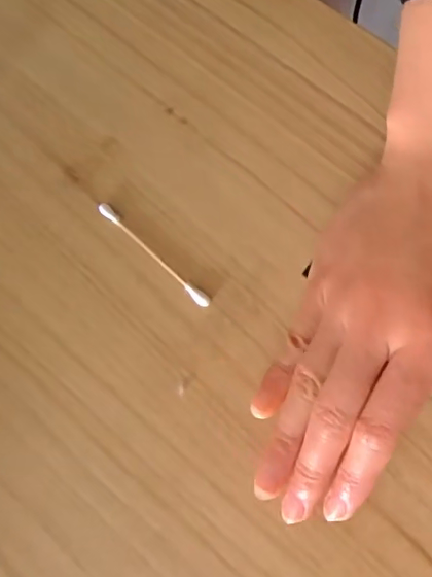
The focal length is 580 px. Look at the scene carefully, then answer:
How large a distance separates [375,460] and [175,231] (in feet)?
0.456

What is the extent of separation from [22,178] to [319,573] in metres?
0.231

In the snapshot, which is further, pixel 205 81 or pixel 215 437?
pixel 205 81

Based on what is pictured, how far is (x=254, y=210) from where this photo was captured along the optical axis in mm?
281

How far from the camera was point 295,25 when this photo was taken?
11.70 inches

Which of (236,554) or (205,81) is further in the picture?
(205,81)

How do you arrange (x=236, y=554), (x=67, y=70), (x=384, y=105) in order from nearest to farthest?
(x=236, y=554) < (x=384, y=105) < (x=67, y=70)

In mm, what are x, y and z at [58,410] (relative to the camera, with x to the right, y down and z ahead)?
(-69, 54, 277)

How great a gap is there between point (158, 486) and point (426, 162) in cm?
18.0

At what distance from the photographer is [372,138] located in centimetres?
27.8

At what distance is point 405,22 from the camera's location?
0.757 ft

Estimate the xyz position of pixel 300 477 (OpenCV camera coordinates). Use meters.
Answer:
(0.035, 0.076, 0.238)

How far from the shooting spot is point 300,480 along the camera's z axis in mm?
238

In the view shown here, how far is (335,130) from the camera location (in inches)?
11.14

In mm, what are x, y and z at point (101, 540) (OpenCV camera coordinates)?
(-47, 106, 264)

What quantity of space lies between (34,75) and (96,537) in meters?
0.228

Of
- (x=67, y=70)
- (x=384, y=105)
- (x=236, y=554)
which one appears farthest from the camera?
(x=67, y=70)

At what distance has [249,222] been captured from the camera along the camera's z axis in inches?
11.01

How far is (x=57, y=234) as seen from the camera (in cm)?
29.5

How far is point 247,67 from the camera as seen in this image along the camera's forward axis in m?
0.297

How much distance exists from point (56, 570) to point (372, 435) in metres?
0.147

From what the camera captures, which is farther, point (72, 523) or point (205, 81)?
point (205, 81)

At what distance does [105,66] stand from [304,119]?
0.363ft
